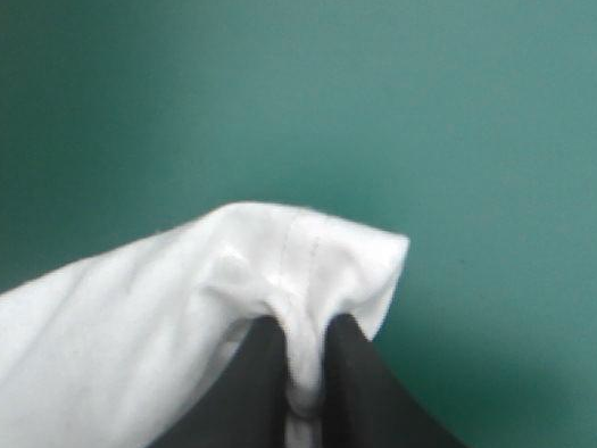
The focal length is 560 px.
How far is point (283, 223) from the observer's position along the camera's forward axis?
11.7 centimetres

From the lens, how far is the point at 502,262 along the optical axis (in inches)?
4.60

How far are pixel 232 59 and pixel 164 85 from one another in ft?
0.052

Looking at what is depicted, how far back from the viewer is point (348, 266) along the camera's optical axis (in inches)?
4.52

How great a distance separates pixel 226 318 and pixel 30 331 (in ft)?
0.148

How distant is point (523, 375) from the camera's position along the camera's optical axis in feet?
0.385

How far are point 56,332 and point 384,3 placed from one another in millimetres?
101

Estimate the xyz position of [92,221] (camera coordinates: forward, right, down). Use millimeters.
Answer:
(123, -45, -1)

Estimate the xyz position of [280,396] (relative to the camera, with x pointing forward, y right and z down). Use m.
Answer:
(0.099, -0.003, 0.030)

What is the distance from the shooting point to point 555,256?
11.6 cm

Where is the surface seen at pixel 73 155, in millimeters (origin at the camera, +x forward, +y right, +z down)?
(122, -49, -15)

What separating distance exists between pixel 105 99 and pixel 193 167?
0.024m

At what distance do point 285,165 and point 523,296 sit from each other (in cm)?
5.6

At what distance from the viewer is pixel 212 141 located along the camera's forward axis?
0.120 metres

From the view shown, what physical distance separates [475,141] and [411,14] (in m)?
0.030

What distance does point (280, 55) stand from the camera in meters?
0.119

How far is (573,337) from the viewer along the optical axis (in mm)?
116

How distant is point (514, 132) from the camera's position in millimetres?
116
